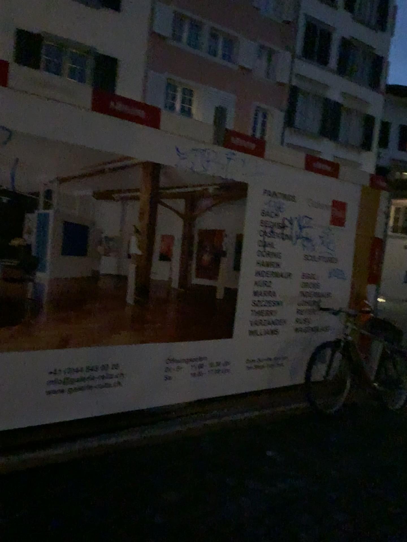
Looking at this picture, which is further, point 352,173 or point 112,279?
point 352,173

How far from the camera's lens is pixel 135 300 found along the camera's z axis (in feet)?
10.3

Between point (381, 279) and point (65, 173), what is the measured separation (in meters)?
3.44

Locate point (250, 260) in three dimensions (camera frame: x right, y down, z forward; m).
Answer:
(0.39, -0.04, 3.71)

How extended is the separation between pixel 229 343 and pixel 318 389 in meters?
1.32

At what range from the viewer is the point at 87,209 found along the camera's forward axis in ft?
9.41

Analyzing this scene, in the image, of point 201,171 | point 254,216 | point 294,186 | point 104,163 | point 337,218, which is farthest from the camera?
point 337,218

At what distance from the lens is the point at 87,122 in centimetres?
283

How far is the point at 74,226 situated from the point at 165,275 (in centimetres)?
77

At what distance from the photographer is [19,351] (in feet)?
8.84

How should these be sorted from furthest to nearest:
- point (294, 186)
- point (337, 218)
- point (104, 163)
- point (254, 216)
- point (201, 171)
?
point (337, 218)
point (294, 186)
point (254, 216)
point (201, 171)
point (104, 163)

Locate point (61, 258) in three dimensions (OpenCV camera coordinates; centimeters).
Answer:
(-88, -4, 280)

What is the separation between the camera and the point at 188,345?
11.4 ft

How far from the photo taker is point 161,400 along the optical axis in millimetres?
3355

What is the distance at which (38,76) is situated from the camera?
2629 millimetres

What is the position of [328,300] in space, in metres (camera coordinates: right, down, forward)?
(1.25, 0.35, 4.47)

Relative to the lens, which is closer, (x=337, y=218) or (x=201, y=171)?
(x=201, y=171)

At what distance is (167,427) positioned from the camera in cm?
323

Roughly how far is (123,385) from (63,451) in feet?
1.87

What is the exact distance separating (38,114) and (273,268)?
2.26 meters

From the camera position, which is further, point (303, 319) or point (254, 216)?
point (303, 319)

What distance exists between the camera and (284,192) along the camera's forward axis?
396 centimetres

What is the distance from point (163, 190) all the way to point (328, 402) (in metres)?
2.51
